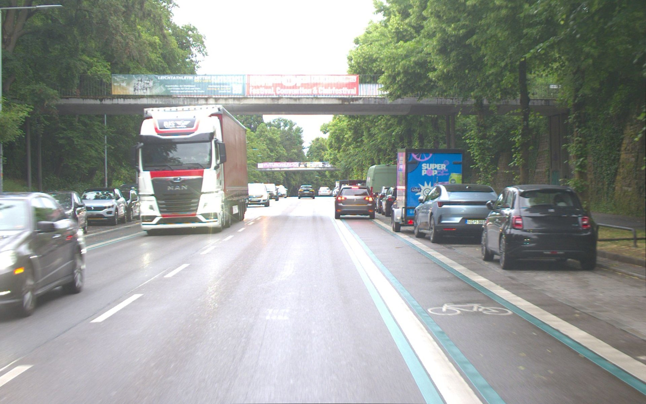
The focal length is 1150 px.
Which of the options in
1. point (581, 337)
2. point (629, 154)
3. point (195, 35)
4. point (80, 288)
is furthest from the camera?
point (195, 35)

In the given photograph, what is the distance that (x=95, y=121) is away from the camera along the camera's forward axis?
61.8 m

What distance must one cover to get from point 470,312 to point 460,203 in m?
15.6

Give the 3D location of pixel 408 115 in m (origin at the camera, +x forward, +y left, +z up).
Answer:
(63.01, -4.78, 4.47)

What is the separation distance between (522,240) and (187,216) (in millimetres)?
17263

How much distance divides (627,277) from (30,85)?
35.9 metres

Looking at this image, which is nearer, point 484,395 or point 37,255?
point 484,395

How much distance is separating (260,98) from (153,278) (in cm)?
3369

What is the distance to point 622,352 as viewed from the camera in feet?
34.7

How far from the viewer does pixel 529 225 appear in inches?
798

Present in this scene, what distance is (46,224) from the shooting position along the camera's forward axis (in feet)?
48.5

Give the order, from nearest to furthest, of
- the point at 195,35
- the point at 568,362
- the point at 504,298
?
1. the point at 568,362
2. the point at 504,298
3. the point at 195,35

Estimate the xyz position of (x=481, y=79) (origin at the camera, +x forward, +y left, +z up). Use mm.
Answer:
(45174, -6305, 4597)

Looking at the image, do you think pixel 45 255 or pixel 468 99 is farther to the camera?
pixel 468 99

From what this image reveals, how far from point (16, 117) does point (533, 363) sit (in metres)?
33.0

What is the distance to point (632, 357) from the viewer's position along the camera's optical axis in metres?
10.3

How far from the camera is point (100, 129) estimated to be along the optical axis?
200 feet

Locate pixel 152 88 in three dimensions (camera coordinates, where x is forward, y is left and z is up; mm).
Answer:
(51546, 7508, 4874)

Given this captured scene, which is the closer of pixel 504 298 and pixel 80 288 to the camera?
pixel 504 298

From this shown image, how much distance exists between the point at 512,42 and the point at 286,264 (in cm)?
1207

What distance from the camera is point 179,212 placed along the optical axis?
35828 millimetres

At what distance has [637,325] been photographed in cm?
1273

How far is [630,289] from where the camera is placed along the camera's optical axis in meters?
17.3
